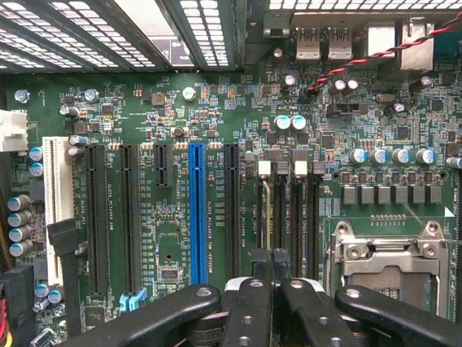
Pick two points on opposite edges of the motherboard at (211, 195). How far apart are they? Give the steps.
True span: about 26.9 cm
Edges: (16, 206), (459, 183)
Span in pixels = sqrt((459 - 16)^2 + (206 - 183)^2) = 444 px
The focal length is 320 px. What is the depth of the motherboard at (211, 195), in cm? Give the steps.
Depth = focal length * true span / span in pixels = 320 * 26.9 / 444 = 19.4 cm
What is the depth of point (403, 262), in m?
0.194
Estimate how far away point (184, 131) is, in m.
0.194
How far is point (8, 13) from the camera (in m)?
0.105
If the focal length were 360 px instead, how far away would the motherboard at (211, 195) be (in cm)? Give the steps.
Depth = focal length * true span / span in pixels = 360 * 26.9 / 444 = 21.8 cm
